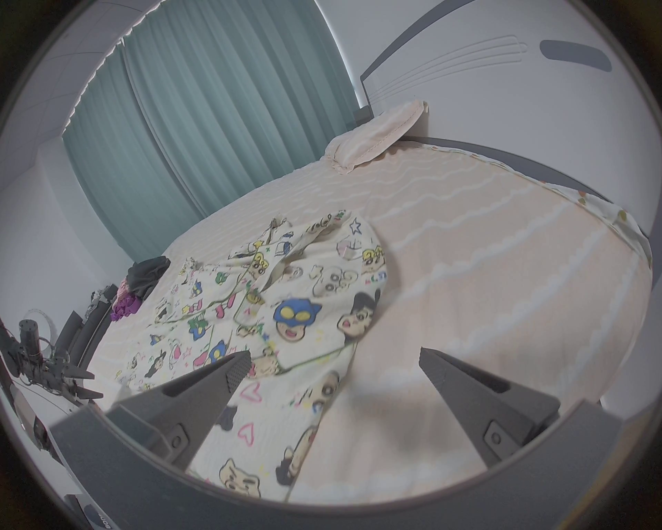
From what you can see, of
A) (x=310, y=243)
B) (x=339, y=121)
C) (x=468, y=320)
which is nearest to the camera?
(x=468, y=320)

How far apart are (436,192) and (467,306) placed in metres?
0.244

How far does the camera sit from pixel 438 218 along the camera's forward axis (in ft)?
0.779

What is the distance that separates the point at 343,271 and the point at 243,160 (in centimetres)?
164.1

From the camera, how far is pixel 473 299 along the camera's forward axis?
0.140m

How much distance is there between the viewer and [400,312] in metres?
0.162

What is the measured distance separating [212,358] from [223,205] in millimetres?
1767

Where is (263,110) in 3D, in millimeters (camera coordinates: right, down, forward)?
(-537, -1239, 1102)

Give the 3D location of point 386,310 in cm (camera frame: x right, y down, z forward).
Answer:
(5.5, 4.4, 17.0)

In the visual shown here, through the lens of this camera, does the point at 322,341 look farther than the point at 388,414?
Yes

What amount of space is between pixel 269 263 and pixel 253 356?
0.471 ft

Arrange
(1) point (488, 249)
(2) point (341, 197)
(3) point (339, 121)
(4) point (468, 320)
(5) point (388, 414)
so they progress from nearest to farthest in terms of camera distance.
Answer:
(5) point (388, 414), (4) point (468, 320), (1) point (488, 249), (2) point (341, 197), (3) point (339, 121)

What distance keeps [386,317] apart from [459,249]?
0.407 ft

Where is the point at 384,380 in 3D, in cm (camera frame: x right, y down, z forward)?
(4.3, 9.1, 12.4)

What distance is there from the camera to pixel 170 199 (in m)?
1.384

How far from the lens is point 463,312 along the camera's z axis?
13.6cm

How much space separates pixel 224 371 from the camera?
0.064 meters

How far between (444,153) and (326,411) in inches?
26.70

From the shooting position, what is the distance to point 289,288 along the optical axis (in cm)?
22.8

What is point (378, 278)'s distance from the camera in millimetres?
169

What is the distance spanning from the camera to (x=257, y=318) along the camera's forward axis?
0.192 metres

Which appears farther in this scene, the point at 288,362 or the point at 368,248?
the point at 368,248

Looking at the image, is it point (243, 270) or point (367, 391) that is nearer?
point (367, 391)
